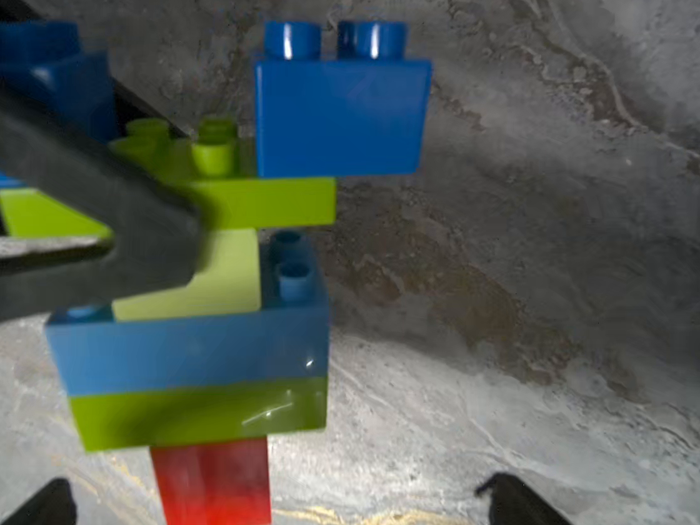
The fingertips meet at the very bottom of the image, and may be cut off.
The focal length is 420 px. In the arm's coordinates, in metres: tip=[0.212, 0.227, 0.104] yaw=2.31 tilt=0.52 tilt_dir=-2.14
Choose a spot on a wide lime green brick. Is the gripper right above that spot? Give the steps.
Wide lime green brick: pixel (262, 407)
Where the gripper would land: (321, 392)
Error right in the picture ~ -0.009 m
Error up in the picture ~ 0.017 m (as if seen from straight overhead; perspective puts the point's pixel below the landing spot)
Picture right, in the arm's axes = (cos(yaw), sin(yaw)) = (cos(2.31), sin(2.31)) = (-0.674, 0.739)
Picture up, in the arm's axes = (-sin(yaw), cos(yaw)) = (-0.739, -0.674)
Move = error right * picture right + error up * picture up = -0.009 * (-0.674, 0.739) + 0.017 * (-0.739, -0.674) = (-0.006, -0.018) m
Target = tip + move = (0.212, 0.227) + (-0.006, -0.018) = (0.206, 0.209) m
Distance to move = sqrt((-0.006)**2 + (-0.018)**2) = 0.019 m
Lined up (within 0.02 m)? 0.019 < 0.02, so yes
